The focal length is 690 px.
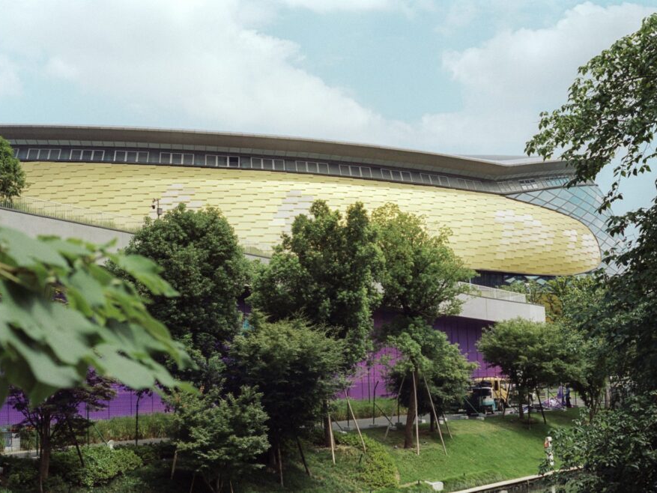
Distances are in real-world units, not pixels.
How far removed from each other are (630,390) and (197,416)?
38.2ft

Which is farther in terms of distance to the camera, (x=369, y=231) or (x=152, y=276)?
(x=369, y=231)

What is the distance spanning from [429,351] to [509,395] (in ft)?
37.3

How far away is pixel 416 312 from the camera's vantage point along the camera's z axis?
103 ft

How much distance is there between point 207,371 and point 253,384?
170 centimetres

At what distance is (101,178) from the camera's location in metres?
52.7

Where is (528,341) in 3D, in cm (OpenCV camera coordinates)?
(1100, 521, 3765)

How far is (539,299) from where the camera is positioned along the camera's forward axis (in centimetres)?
5890

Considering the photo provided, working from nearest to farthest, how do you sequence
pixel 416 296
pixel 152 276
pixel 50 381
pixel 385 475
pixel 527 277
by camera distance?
pixel 50 381, pixel 152 276, pixel 385 475, pixel 416 296, pixel 527 277

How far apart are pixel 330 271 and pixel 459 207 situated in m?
36.9

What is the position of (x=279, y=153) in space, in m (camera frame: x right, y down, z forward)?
(-4.06, -7.67, 56.93)

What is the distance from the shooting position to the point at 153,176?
52.9 meters

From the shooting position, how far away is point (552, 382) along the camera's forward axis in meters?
37.3

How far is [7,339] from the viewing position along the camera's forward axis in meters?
1.46

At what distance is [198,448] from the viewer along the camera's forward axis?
1962 centimetres

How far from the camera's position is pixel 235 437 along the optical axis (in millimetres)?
19544

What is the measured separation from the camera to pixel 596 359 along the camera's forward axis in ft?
57.1

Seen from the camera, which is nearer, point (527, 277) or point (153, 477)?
point (153, 477)

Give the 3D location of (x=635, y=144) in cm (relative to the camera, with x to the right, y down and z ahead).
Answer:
(475, -158, 1055)

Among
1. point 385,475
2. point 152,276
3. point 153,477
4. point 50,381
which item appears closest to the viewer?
point 50,381

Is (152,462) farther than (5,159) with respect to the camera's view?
No

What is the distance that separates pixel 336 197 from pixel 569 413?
77.9 ft

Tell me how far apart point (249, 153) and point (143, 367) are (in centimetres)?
5575
